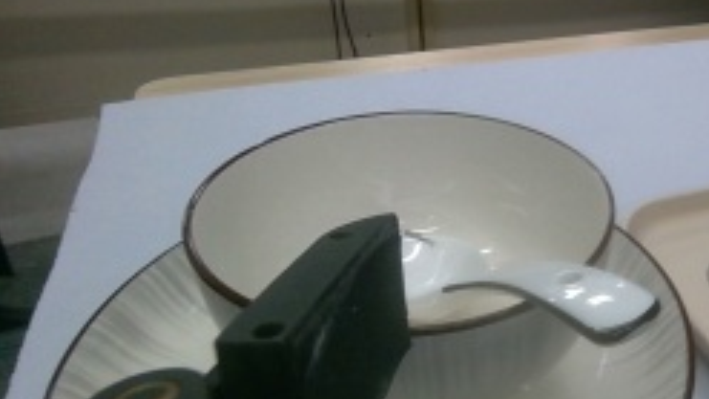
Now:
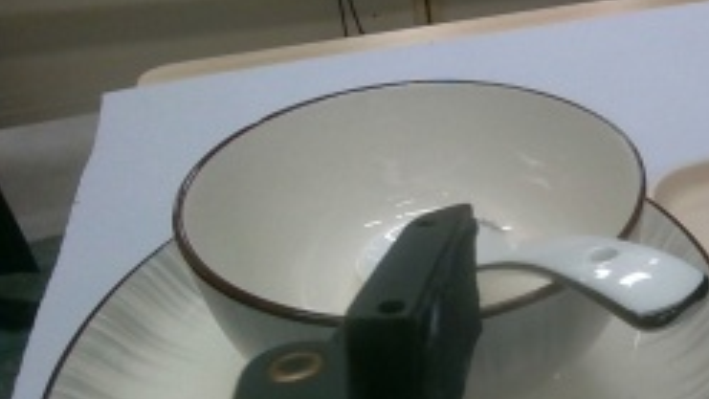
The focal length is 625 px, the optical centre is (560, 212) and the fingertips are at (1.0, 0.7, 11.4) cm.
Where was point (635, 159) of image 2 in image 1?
[606, 191]
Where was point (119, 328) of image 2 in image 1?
[118, 331]
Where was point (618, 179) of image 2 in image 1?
[588, 209]
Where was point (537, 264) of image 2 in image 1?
[512, 285]
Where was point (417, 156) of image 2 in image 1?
[409, 180]
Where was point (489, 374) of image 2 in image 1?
[463, 382]
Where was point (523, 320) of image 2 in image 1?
[496, 334]
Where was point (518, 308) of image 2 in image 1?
[492, 322]
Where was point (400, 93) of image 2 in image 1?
[395, 122]
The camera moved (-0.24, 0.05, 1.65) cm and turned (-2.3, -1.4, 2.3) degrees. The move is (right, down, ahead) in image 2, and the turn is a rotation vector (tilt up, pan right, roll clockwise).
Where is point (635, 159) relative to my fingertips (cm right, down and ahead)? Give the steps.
In image 1: (606, 191)
Lens distortion: small
Without the rotation = (606, 191) rotated by (2.3, 1.4, -2.3) degrees = (620, 164)
Shift in x = 620 − 635 = -15 px
Pixels from centre = 620 − 560 = 60 px
Depth = (focal length × move right − pixels from centre × move ahead) / shift = (625 × (-0.24) − 60 × 1.65) / (-15) = (-150 − 99) / (-15) = -249 / (-15) = 16.6 cm
Right of the camera = (x − centre x) × depth / focal length = (635 − 560) × 16.6 / 625 = 2.0 cm
Down from the camera = (y − centre y) × depth / focal length = (159 − 212) × 16.6 / 625 = -1.4 cm
Offset = (right, down, depth) − fingertips = (2.0, -1.4, 16.6) − (1.0, 0.7, 11.4) = (1.0, -2.1, 5.2) cm
Between the fingers? no
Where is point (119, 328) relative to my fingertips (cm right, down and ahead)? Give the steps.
In image 1: (118, 331)
Lens distortion: small
Without the rotation = (118, 331) rotated by (2.3, 1.4, -2.3) degrees = (148, 320)
Shift in x = 148 − 119 = 29 px
Pixels from centre = 148 − 560 = -412 px
Depth = (focal length × move right − pixels from centre × move ahead) / shift = (625 × (-0.24) − (-412) × 1.65) / 29 = (-150 − (-679.8)) / 29 = 529.8 / 29 = 18.3 cm
Right of the camera ≈ -13.1 cm
Down from the camera ≈ 3.4 cm
Offset = (right, down, depth) − fingertips = (-13.1, 3.4, 18.3) − (1.0, 0.7, 11.4) = (-14.1, 2.7, 6.9) cm
Between the fingers? no
